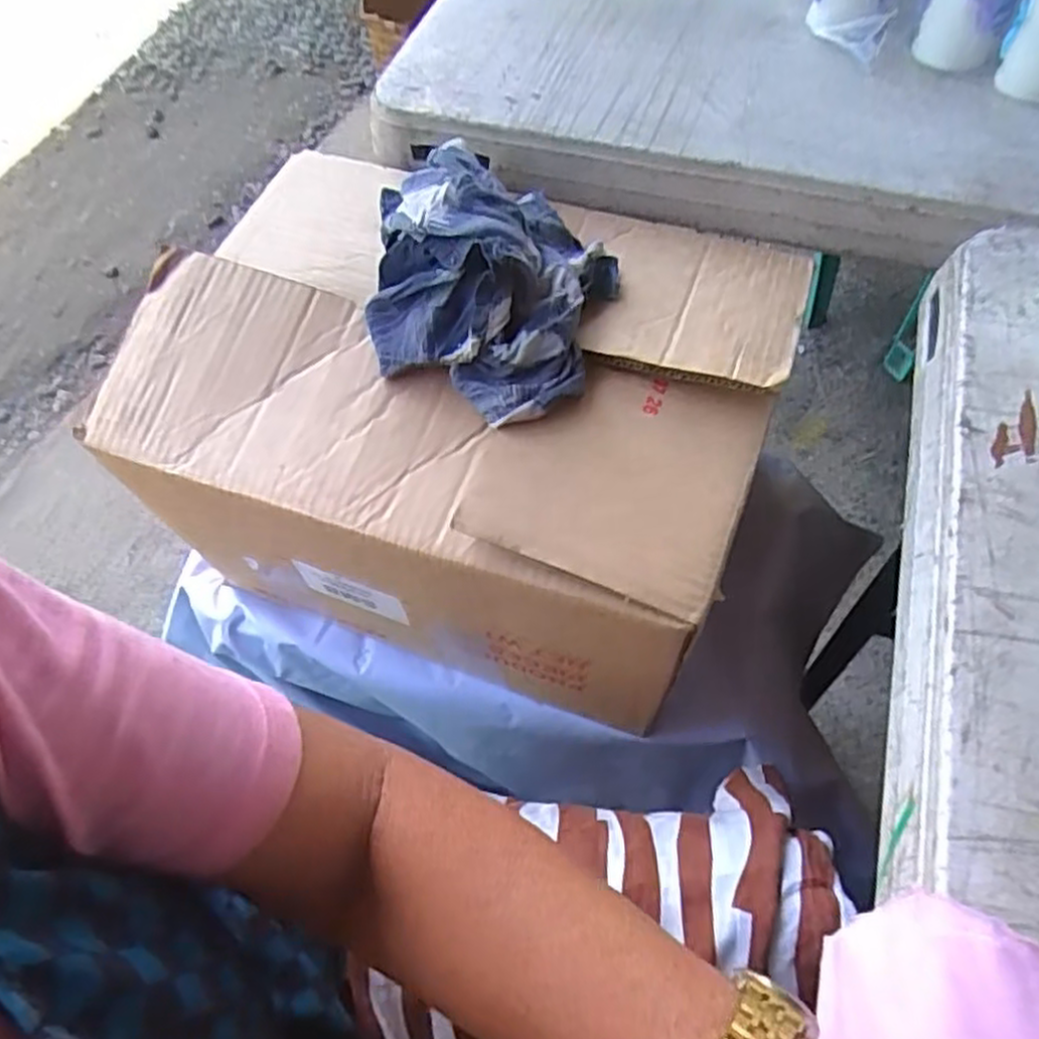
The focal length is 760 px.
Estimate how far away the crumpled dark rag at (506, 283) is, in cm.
42.7
